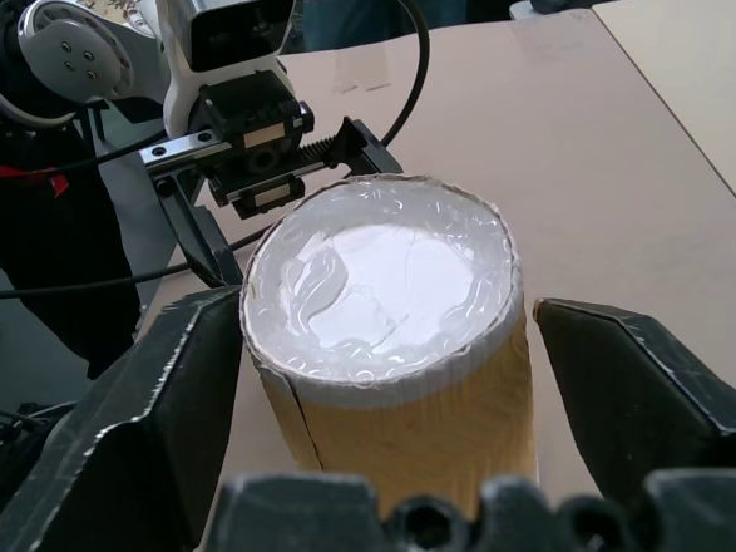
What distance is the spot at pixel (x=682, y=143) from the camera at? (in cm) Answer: 37.8 centimeters
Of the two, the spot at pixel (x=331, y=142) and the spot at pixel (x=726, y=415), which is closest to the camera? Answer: the spot at pixel (x=726, y=415)
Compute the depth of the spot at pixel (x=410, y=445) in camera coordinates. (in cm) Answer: 8.7 centimeters
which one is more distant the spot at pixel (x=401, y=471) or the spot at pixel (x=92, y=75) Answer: the spot at pixel (x=92, y=75)
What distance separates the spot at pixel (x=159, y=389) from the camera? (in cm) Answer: 6.1 centimeters
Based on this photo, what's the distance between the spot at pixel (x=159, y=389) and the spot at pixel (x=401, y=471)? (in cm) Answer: 4.9 centimeters
